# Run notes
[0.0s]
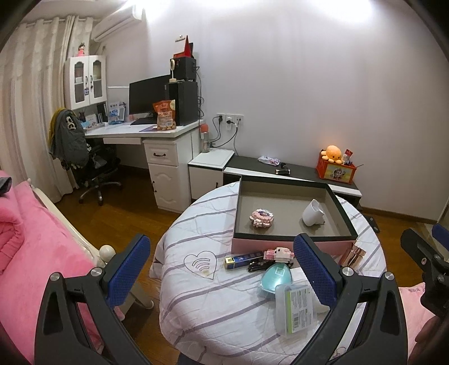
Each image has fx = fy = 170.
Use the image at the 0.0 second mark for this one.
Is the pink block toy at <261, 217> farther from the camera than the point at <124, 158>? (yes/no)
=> No
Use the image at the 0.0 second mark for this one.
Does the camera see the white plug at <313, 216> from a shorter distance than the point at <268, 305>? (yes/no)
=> No
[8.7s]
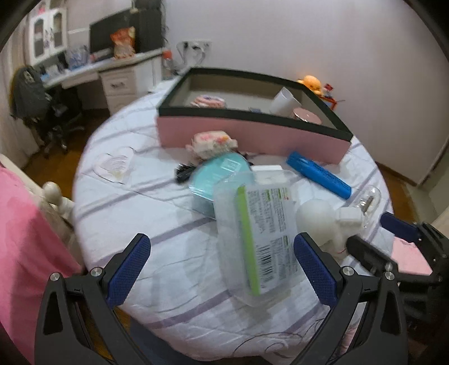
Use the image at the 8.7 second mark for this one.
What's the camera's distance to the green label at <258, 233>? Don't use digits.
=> Ten centimetres
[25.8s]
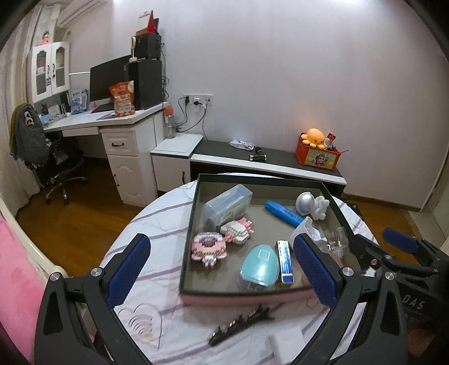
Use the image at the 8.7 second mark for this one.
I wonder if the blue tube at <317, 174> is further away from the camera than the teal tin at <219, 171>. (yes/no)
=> Yes
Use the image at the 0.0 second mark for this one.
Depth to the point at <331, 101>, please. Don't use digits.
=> One hundred thirteen centimetres
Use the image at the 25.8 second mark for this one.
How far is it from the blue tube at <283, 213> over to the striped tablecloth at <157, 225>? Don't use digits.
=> Twenty-four centimetres
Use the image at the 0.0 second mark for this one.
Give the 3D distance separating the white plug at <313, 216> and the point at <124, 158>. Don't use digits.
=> Two hundred forty-two centimetres
